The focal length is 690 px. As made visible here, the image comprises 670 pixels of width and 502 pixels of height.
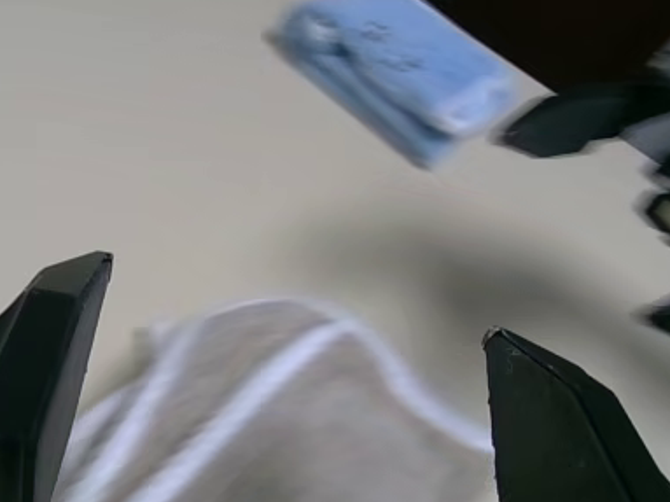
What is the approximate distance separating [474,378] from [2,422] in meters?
0.317

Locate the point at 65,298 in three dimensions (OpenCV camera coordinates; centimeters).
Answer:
(-4.0, 0.7, 9.9)

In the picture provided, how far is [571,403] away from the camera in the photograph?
0.102 metres

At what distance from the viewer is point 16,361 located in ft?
0.284

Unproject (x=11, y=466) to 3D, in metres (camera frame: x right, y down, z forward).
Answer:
(-0.038, 0.026, 0.078)

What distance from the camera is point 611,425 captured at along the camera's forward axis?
9.7cm

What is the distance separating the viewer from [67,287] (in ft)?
0.337

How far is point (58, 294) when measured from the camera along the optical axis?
0.100 m

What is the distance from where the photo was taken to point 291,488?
0.862ft

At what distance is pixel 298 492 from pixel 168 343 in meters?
0.087

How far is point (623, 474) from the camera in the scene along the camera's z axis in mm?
89

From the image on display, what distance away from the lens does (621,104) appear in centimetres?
29.8
